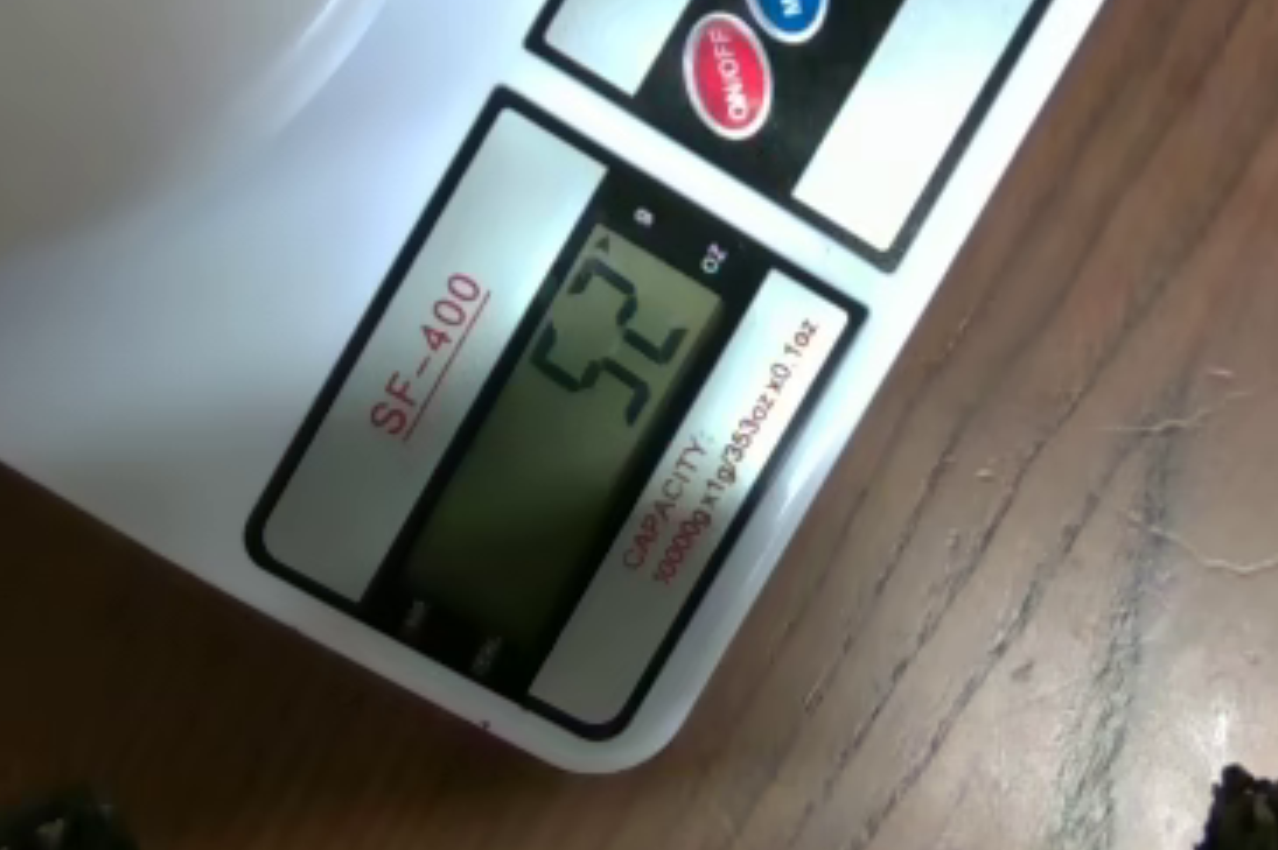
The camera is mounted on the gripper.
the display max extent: 5.3 cm
